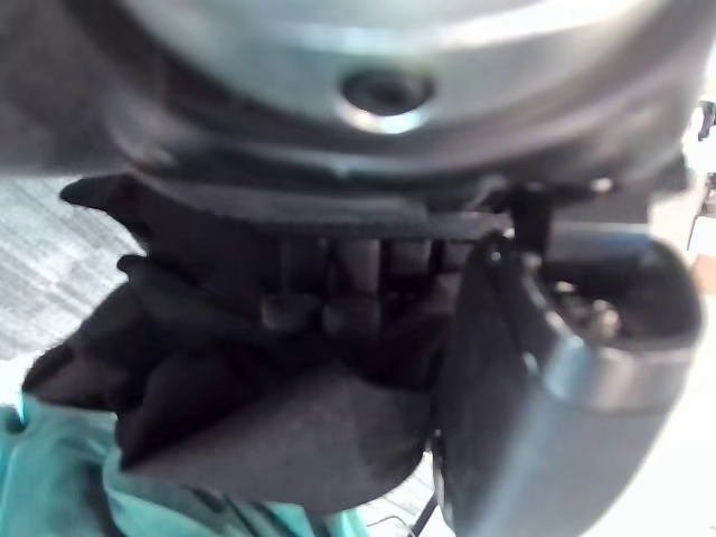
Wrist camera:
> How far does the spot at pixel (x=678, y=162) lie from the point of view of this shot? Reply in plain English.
Seen from the camera, the spot at pixel (x=678, y=162) lies at a depth of 5.0 centimetres.
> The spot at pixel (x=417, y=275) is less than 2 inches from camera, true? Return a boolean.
false
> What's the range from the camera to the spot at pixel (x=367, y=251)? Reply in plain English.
The z-distance from the camera to the spot at pixel (x=367, y=251) is 8.6 centimetres.
